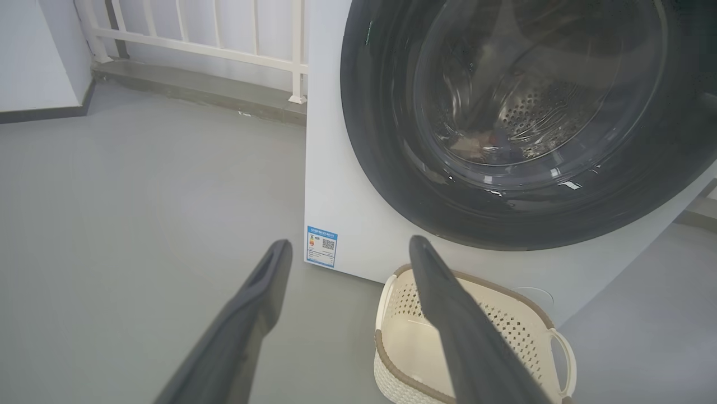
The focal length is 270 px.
How far from the camera would you say the clothes at (482,146) is?
Answer: 16.6 inches
Compare the depth of the washing machine at (336,185) and the white railing at (255,48); which is closer to the camera?
Answer: the washing machine
What's the camera depth reading for point (606,272)?
Answer: 19.1 inches
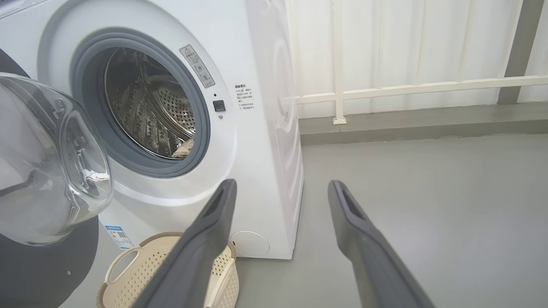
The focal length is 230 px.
How far from the camera would you say the grey post at (525,40) is?
Answer: 43.3 inches
Compare the depth of the white ribbed wall at (399,35) and point (16,154); which is closer to the camera?
Answer: point (16,154)
What's the camera depth reading for point (511,37)?
Answer: 41.7 inches
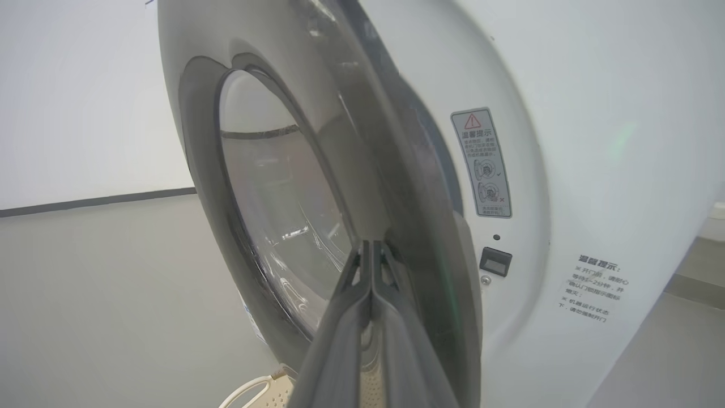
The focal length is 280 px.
How far from the camera would you say point (646,361) is?
Answer: 23.2 inches
